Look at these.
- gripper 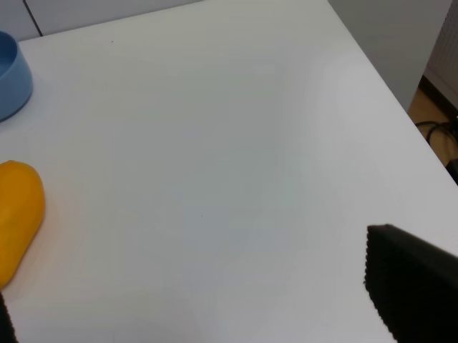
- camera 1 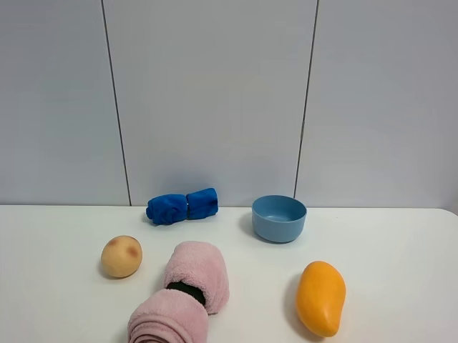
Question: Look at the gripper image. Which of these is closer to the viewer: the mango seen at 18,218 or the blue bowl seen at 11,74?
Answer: mango

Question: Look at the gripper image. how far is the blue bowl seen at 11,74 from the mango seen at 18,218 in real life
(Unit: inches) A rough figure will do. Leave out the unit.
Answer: 8

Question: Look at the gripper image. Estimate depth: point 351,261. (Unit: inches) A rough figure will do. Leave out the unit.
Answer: 16

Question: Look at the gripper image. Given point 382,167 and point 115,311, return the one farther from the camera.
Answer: point 382,167

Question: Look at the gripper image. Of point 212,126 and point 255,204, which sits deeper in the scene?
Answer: point 212,126

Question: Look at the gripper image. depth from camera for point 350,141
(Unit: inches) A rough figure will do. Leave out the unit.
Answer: 19

